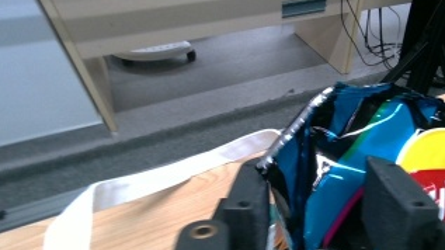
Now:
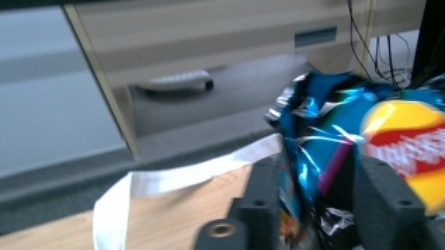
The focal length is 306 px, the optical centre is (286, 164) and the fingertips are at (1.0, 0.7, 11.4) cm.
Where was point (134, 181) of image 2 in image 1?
[97, 193]
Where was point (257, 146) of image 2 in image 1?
[239, 143]
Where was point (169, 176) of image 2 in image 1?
[140, 180]
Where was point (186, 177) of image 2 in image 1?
[160, 180]
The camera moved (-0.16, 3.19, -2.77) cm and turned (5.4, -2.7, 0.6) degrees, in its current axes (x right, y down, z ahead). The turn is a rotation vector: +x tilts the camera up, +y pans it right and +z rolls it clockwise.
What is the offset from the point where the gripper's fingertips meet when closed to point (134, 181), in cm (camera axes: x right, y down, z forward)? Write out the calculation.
In image 1: (97, 193)
Lens distortion: small
Without the rotation = (97, 193) rotated by (-5.4, 2.7, -0.6) degrees = (114, 223)
Disparity in y = 223 - 181 = 42 px
Pixels from centre = 223 - 164 = 59 px
Depth = (focal length * move down - pixels from centre * move ahead) / disparity = (306 * 3.19 - 59 * (-2.77)) / 42 = (976.14 - (-163.43)) / 42 = 1139.57 / 42 = 27.1 cm
Right of the camera = (x - centre x) * depth / focal length = (134 - 286) * 27.1 / 306 = -13.5 cm
Down from the camera = (y - centre y) * depth / focal length = (181 - 164) * 27.1 / 306 = 1.5 cm
From the fingertips = (right, down, depth) - fingertips = (-13.5, 1.5, 27.1) - (1.0, 0.7, 11.4) = (-14.5, 0.8, 15.7) cm
If I closed now, would that point be between the fingertips? no
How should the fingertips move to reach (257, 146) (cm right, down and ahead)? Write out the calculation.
In image 1: (239, 143)
Lens distortion: small
Without the rotation = (239, 143) rotated by (-5.4, 2.7, -0.6) degrees = (254, 172)
Disparity in y = 172 - 146 = 26 px
Pixels from centre = 172 - 164 = 8 px
Depth = (focal length * move down - pixels from centre * move ahead) / disparity = (306 * 3.19 - 8 * (-2.77)) / 26 = (976.14 - (-22.16)) / 26 = 998.3 / 26 = 38.4 cm
Right of the camera = (x - centre x) * depth / focal length = (257 - 286) * 38.4 / 306 = -3.6 cm
Down from the camera = (y - centre y) * depth / focal length = (146 - 164) * 38.4 / 306 = -2.3 cm
From the fingertips = (right, down, depth) - fingertips = (-3.6, -2.3, 38.4) - (1.0, 0.7, 11.4) = (-4.6, -3.0, 27.0) cm
If I closed now, would that point be between the fingertips? no
